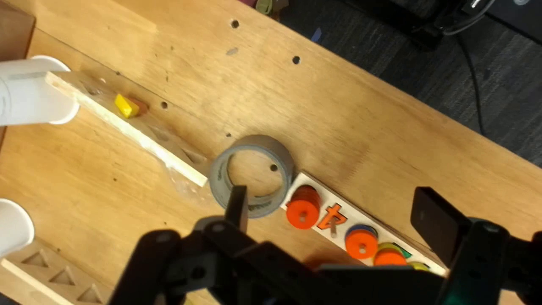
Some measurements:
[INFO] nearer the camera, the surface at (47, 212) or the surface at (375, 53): The surface at (47, 212).
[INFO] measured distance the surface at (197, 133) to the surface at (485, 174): 33.9 centimeters.
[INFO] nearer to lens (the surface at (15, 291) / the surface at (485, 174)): The surface at (485, 174).
